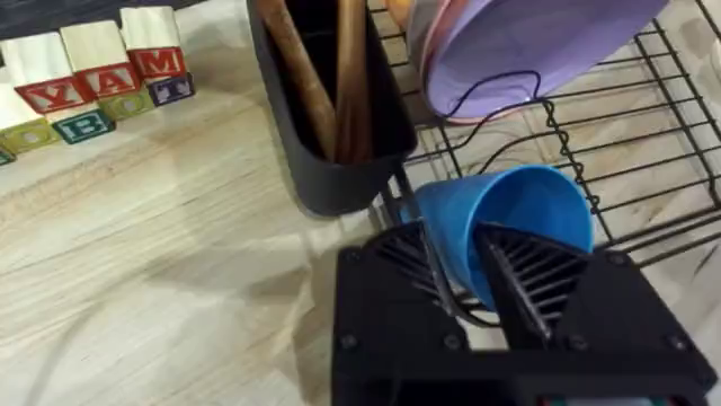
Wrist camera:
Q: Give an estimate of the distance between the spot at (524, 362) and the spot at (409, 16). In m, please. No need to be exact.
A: The distance is about 0.24m.
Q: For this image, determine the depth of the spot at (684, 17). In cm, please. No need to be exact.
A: Estimated at 49cm.
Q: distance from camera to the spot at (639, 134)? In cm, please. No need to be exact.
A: 40cm, roughly.
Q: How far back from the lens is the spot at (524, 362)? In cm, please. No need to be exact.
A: I'd estimate 11cm.
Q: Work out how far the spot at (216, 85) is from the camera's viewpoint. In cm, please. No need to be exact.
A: Estimated at 32cm.
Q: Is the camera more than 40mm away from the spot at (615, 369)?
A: Yes.
